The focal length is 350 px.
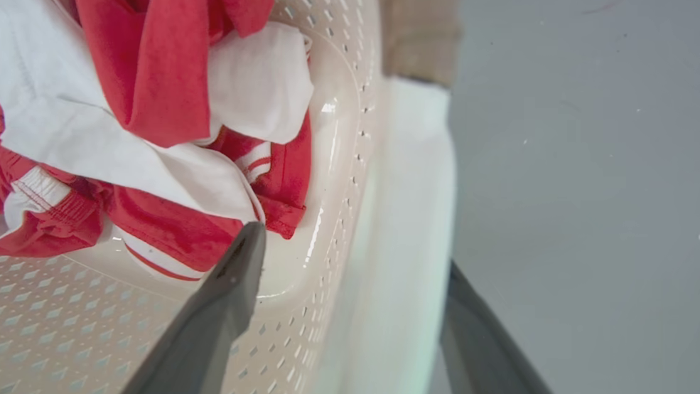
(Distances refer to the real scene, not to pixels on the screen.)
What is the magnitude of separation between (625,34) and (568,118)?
0.05 metres

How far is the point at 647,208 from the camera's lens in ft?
0.69

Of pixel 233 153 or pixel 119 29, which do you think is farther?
pixel 233 153

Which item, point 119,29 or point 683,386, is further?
point 683,386

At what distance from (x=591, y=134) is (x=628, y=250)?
0.245 ft

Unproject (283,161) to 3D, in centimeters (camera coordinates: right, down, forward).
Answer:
(-4.2, -2.3, 21.9)

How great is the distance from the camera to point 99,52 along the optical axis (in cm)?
14.3

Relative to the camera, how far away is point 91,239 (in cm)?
22.9

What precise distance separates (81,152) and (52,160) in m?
0.02

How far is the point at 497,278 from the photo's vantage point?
0.744ft

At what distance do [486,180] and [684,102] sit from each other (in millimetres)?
111

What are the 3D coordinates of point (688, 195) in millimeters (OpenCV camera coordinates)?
(194, -1, 206)

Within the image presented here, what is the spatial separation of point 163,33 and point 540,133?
201mm

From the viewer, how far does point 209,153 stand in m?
0.20

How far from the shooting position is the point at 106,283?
0.24 m

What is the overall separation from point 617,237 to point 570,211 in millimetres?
32

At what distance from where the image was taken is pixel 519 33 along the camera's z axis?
0.20 m

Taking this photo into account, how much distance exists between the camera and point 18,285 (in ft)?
0.71

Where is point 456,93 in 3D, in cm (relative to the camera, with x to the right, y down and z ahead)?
(6.2, -6.1, 21.3)

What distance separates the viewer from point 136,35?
5.92 inches
